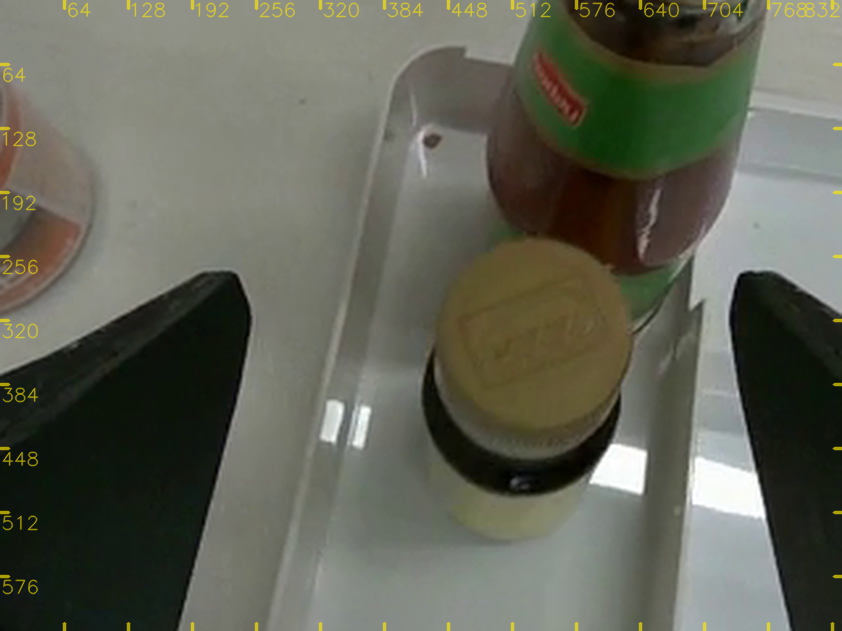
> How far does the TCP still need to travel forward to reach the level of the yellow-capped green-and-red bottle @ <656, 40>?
1.1 inches
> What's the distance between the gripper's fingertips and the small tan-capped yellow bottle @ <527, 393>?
0.6 inches
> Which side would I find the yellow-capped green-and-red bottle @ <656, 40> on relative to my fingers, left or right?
Right
